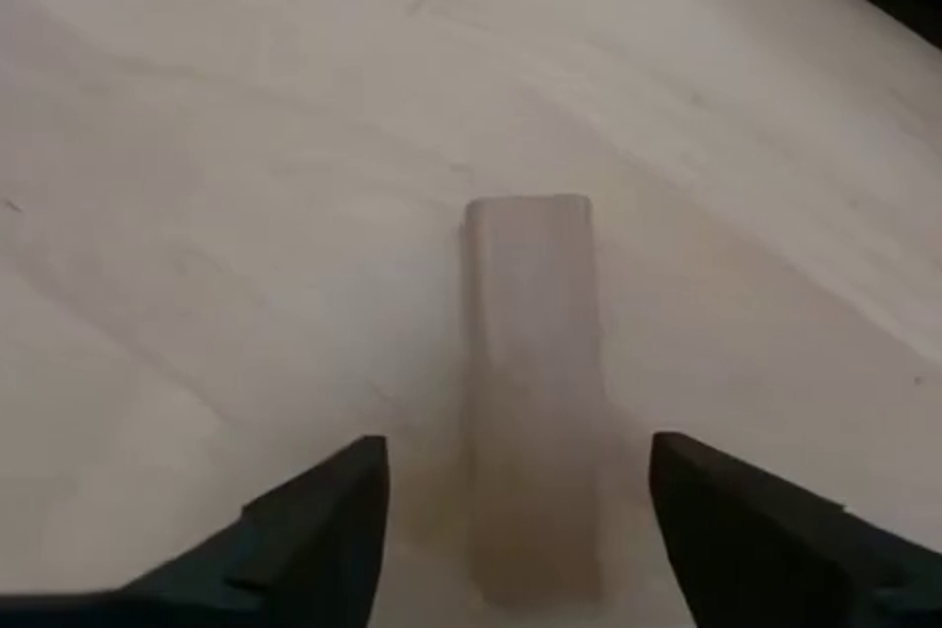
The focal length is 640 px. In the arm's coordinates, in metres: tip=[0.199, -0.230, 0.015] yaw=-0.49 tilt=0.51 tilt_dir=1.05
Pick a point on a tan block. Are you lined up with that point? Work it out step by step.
Tan block: at (531, 387)
Going straight down, the gripper lands at: (511, 456)
Error right in the image ≈ 0.004 m
Error up in the image ≈ 0.014 m
Image right, in the arm's axes = (cos(yaw), sin(yaw)) = (cos(-0.49), sin(-0.49)) = (0.882, -0.471)
Image up, in the arm's axes = (-sin(yaw), cos(yaw)) = (0.471, 0.882)
Move = error right × image right + error up × image up = 0.004 × (0.882, -0.471) + 0.014 × (0.471, 0.882) = (0.010, 0.010) m
Target = tip + move = (0.199, -0.230) + (0.010, 0.010) = (0.209, -0.220) m
Distance to move = √(0.010² + 0.010²) = 0.014 m
Lined up (within 0.02 m)? 0.014 < 0.02, so yes
